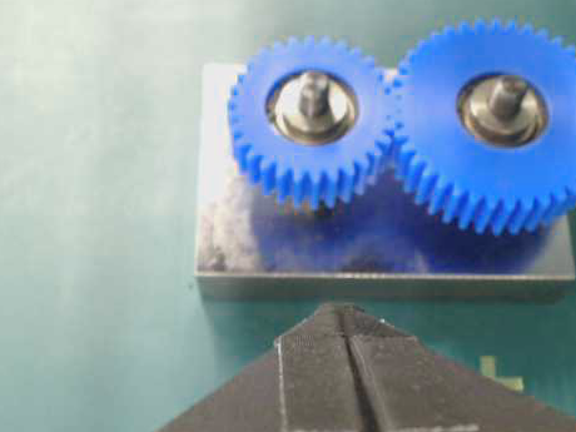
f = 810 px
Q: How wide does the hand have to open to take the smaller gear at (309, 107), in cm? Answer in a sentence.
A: The estimated width of the smaller gear at (309, 107) is 6.0 centimeters.
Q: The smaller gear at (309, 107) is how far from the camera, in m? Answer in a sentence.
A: The distance from the camera to the smaller gear at (309, 107) is 0.291 meters.
